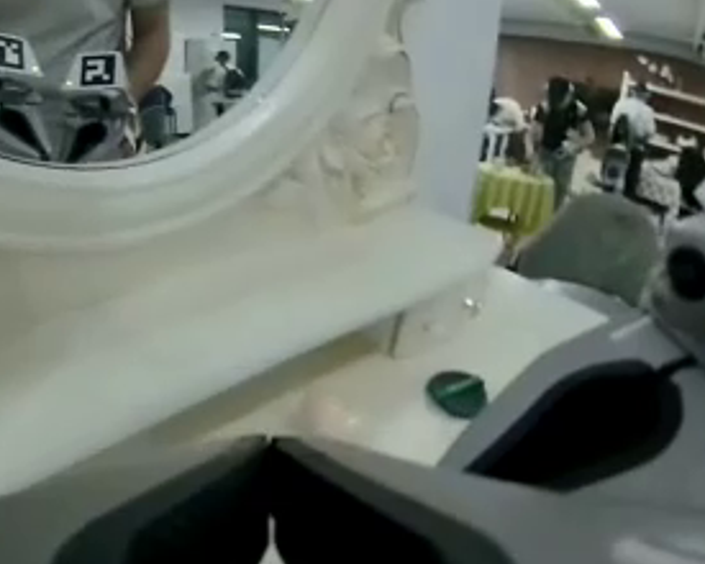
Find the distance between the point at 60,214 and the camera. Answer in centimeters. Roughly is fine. 19 cm
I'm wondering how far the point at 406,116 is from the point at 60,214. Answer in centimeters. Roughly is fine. 36 cm
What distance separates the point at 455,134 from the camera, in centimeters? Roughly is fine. 60 cm
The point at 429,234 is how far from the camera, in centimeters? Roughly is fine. 45 cm
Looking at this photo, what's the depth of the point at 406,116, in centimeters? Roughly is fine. 42 cm
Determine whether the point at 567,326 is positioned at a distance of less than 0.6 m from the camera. Yes
